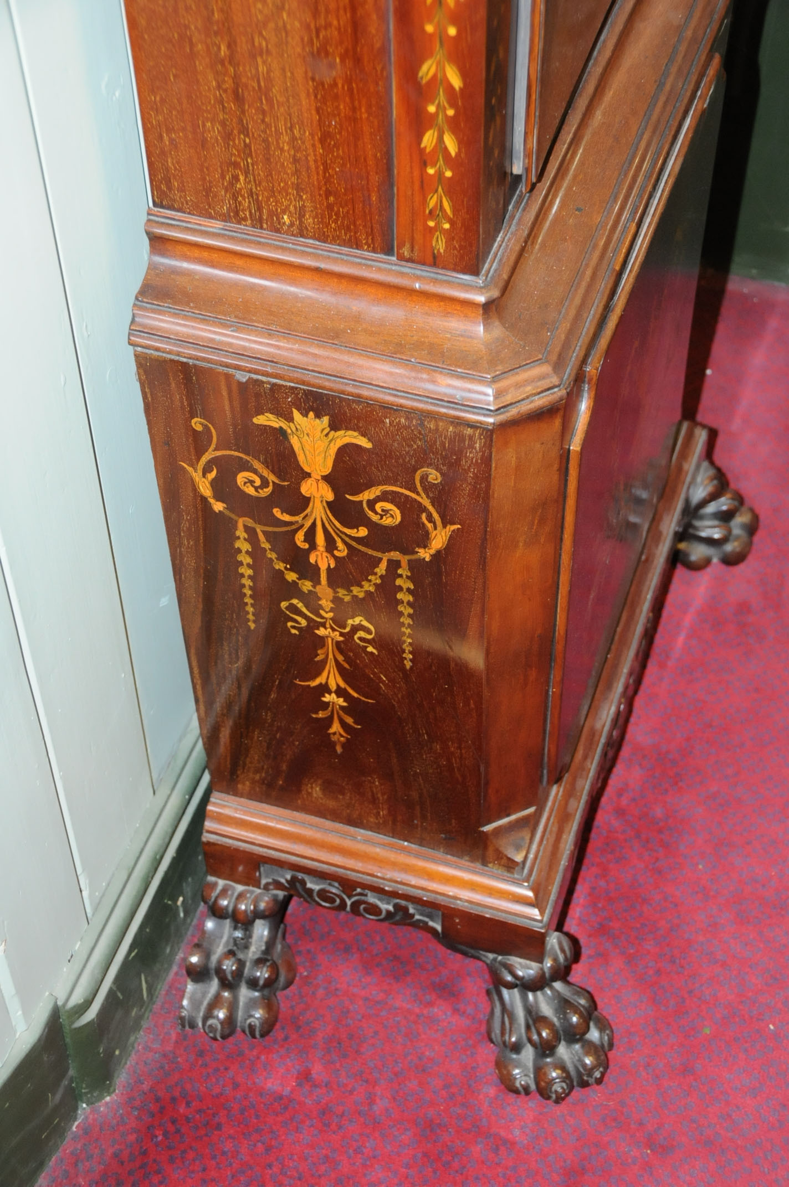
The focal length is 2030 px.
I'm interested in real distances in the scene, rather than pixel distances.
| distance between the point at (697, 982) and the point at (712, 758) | 0.2 m |
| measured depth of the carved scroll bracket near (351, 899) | 1.3 m |
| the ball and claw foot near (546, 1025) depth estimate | 1.3 m |
